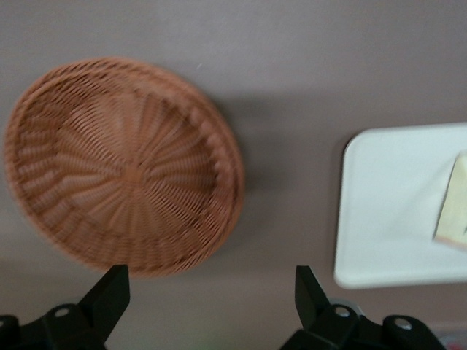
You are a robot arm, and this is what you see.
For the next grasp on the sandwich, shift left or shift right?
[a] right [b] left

a

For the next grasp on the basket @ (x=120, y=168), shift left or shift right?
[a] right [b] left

b

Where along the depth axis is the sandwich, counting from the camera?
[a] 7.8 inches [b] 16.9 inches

b

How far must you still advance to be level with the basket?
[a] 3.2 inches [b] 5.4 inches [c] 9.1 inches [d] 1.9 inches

c

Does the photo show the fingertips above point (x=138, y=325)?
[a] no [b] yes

b

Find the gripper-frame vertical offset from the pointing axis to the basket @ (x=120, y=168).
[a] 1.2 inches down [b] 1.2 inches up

b

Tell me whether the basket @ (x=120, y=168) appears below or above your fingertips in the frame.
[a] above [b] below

a

